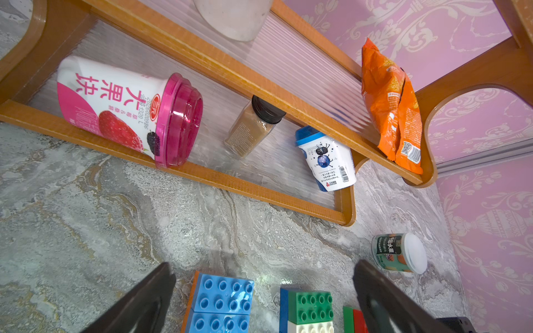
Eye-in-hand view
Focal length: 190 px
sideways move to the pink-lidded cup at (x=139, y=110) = left: 5 inches
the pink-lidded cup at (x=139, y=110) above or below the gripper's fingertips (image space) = above
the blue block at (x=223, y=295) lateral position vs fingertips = left: 2 inches
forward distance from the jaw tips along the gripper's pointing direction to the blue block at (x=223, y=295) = 2 inches
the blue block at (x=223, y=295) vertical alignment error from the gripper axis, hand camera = down: 5 inches
